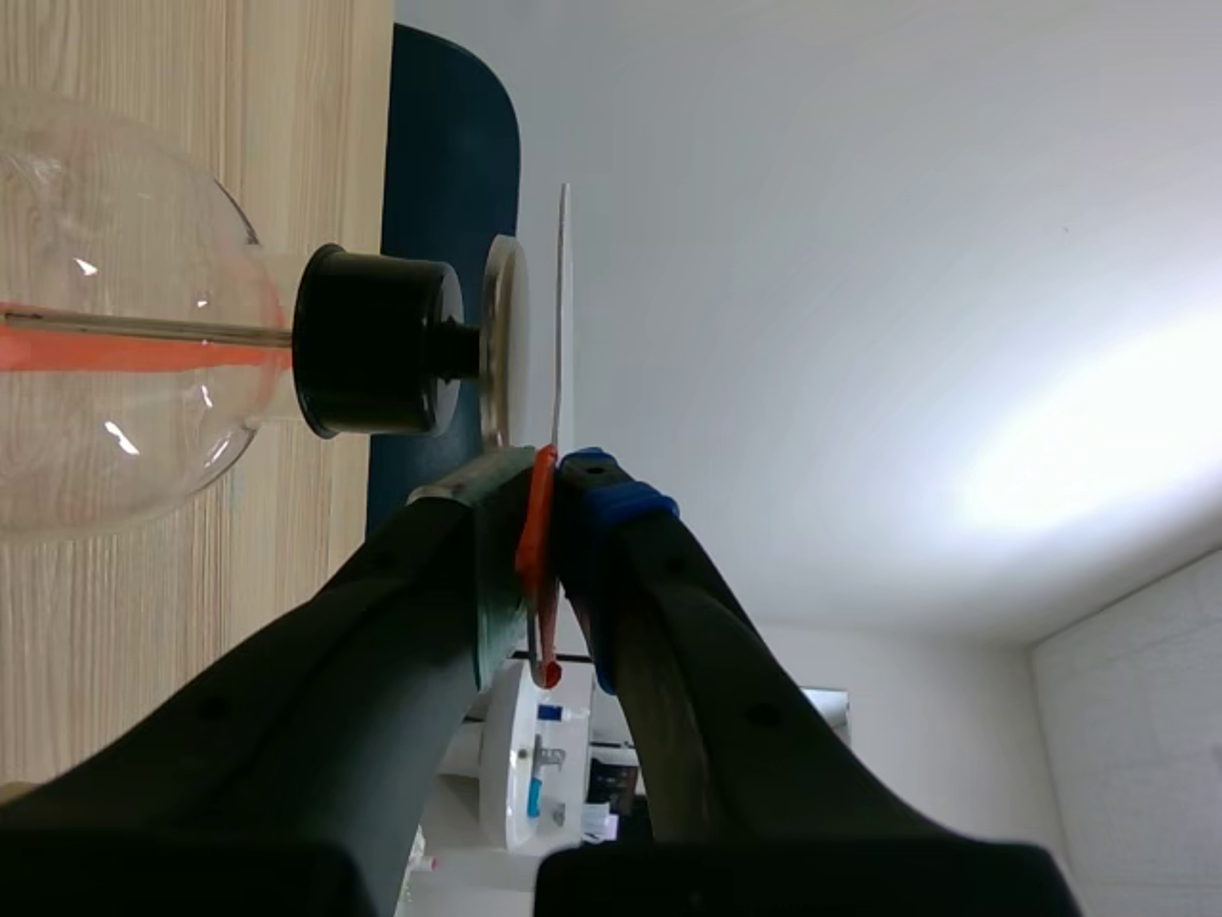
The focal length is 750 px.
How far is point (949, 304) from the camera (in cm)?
126.8
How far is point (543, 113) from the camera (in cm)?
103.2
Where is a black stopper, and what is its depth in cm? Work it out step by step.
Position in the image: (384, 352)
Opposite edges: (293, 341), (480, 341)
Size in the image = 480 - 293 = 187 px
True size ~ 3.5 cm
Depth = focal length * true size / size in the image = 750 * 3.5 / 187 = 14.0 cm
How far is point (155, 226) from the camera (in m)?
0.135
